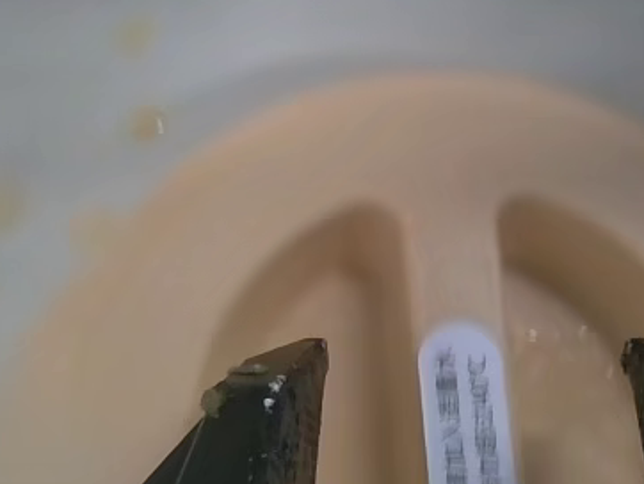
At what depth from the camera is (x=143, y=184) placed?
0.463 ft

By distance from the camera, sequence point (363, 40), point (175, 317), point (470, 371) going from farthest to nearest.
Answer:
point (363, 40) > point (175, 317) > point (470, 371)

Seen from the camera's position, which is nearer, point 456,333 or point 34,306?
point 456,333

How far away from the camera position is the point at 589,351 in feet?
0.389

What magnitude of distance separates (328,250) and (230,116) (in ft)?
0.121

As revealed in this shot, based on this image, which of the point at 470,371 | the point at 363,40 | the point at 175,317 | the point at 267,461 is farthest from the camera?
the point at 363,40

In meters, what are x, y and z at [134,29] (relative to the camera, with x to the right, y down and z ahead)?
(-0.039, -0.044, 0.158)

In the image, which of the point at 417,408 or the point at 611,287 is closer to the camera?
the point at 417,408

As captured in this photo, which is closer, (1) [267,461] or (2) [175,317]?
(1) [267,461]

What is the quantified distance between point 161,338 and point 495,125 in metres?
0.072

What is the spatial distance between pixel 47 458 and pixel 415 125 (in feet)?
0.280

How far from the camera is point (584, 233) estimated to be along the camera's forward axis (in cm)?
12.4

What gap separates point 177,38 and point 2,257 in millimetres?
57

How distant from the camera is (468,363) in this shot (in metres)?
0.097

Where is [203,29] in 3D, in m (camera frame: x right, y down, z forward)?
(-0.024, -0.044, 0.157)

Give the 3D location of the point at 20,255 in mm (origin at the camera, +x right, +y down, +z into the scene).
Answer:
(-55, 3, 137)

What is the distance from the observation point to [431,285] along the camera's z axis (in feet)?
0.353

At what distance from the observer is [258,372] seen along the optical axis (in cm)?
9.4

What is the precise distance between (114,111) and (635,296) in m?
0.107

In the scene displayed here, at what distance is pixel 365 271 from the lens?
12.9 cm

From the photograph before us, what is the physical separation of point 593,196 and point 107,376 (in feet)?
0.296

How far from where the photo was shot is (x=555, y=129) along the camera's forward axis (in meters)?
0.135

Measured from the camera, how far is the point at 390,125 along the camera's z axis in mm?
134
